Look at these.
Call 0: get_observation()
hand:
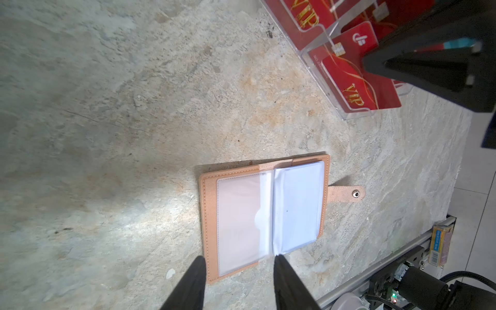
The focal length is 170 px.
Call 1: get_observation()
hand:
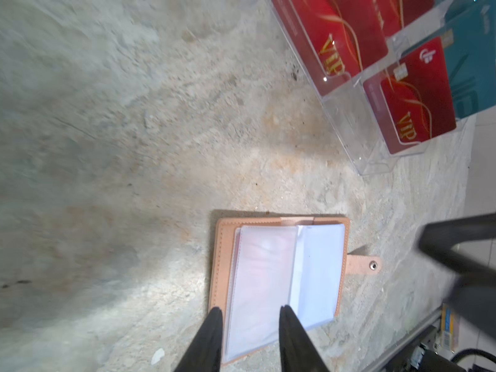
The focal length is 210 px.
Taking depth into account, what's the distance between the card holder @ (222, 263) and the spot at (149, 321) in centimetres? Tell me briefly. About 5.4cm, straight-line.
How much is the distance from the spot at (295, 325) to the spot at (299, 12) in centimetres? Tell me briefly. Around 18.8cm, point to point.
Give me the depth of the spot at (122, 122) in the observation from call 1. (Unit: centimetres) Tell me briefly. Close to 11.4cm.
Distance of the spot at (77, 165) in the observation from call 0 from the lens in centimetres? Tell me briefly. It's roughly 11.2cm from the lens.
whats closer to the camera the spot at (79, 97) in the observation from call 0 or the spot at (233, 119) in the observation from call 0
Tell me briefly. The spot at (79, 97) in the observation from call 0 is the nearer one.
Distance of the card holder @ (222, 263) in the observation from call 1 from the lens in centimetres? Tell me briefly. 14.2cm from the camera.
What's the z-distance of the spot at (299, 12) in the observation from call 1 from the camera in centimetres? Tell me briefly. Looks like 15.9cm.
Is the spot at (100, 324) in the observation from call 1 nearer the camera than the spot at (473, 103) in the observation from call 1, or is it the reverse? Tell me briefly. The nearer one is the spot at (100, 324) in the observation from call 1.
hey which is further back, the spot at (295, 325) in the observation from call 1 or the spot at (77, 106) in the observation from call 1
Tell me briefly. The spot at (77, 106) in the observation from call 1 lies farther out.
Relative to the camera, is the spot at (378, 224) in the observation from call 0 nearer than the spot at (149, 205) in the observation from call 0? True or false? False.
